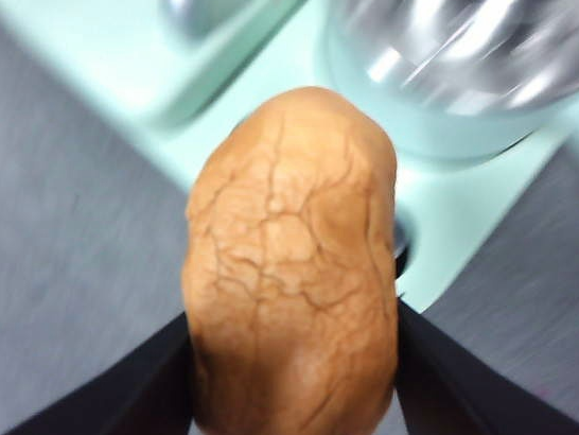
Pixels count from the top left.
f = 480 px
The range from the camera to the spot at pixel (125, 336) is 33.5 cm.
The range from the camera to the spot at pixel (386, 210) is 10.4 cm.
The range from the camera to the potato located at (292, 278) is 9.0 cm.
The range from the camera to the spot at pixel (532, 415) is 7.3 cm.
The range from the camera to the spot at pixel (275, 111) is 10.1 cm.
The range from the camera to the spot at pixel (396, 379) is 10.8 cm.
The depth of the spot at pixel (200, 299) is 9.6 cm.
